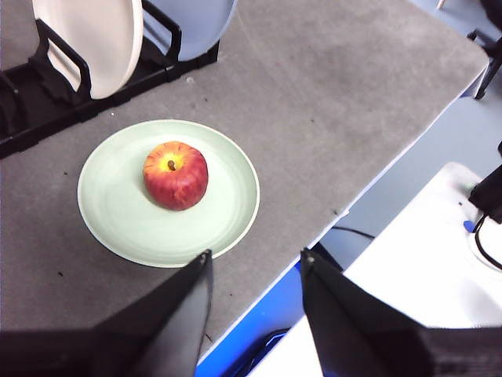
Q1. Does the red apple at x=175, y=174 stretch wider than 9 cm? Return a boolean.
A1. false

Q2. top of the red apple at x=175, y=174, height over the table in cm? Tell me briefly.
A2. It reaches 6.6 cm.

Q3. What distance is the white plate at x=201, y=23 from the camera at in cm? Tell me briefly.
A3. About 49.2 cm from the camera.

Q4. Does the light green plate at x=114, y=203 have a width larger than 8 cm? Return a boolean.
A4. true

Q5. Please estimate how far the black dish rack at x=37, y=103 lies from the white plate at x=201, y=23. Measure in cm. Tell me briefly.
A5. It comes to 23.7 cm.

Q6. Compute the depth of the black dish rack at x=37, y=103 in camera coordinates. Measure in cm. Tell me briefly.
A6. I'd estimate 44.6 cm.

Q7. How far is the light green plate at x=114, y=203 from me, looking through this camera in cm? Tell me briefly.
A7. Roughly 39.7 cm from the viewpoint.

